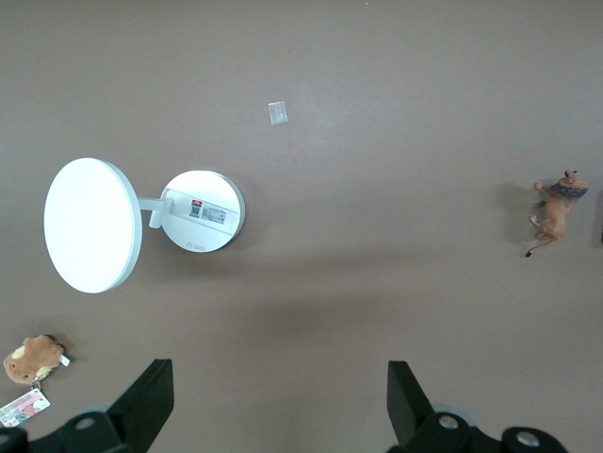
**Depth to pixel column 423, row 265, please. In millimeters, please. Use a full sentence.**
The camera is separated from pixel column 423, row 265 by 553 millimeters.

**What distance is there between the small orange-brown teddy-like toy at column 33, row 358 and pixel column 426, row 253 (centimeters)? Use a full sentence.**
Measured in 3D, the distance from the small orange-brown teddy-like toy at column 33, row 358 to pixel column 426, row 253 is 61.9 centimeters.

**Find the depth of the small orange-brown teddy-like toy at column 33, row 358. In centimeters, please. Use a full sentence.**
The z-distance from the camera to the small orange-brown teddy-like toy at column 33, row 358 is 55.2 centimeters.

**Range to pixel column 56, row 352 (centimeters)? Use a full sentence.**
Pixel column 56, row 352 is at a depth of 56.7 centimeters.

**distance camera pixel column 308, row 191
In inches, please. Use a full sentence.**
Along the camera's viewing axis, pixel column 308, row 191 is 21.3 inches out.

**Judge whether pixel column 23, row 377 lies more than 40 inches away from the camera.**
no

